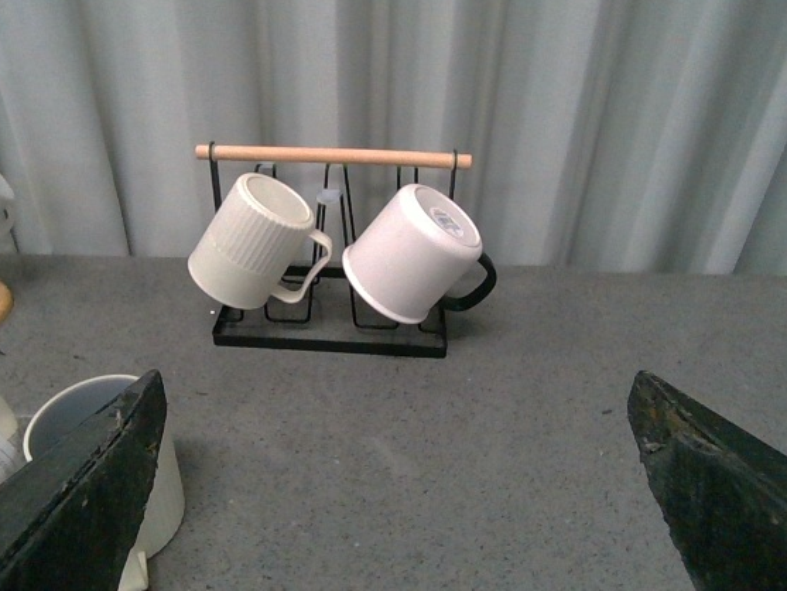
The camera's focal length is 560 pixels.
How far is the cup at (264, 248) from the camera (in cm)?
49.5
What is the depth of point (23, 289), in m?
0.636
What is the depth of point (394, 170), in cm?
56.1
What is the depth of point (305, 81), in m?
0.591
